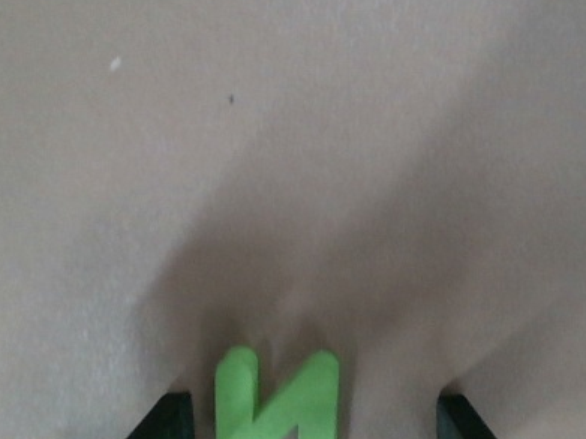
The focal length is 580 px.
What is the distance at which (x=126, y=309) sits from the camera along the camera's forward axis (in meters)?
0.152

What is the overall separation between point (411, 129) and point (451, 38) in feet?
0.074

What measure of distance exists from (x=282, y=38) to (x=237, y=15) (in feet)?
0.037

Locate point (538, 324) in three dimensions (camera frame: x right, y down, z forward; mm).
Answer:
(61, 26, 138)

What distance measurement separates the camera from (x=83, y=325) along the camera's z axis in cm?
15.5

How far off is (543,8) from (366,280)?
7.5 centimetres

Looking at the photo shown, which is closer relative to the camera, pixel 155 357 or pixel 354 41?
pixel 354 41

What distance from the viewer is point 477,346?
0.141 metres

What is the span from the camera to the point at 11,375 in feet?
0.528

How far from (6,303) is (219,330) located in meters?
0.055

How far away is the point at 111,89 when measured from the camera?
0.140 metres

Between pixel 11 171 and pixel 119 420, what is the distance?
0.070m

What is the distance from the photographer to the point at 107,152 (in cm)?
14.4

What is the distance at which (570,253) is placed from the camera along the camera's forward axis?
5.24 inches

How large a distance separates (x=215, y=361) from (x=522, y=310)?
78mm

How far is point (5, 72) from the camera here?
0.143m

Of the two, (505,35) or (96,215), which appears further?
(96,215)

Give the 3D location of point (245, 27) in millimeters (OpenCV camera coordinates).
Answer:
(-11, -44, 133)

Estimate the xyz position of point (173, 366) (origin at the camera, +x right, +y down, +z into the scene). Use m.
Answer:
(-0.030, 0.038, 0.154)

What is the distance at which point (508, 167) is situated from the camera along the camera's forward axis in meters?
0.131

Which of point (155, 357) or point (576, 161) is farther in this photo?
point (155, 357)
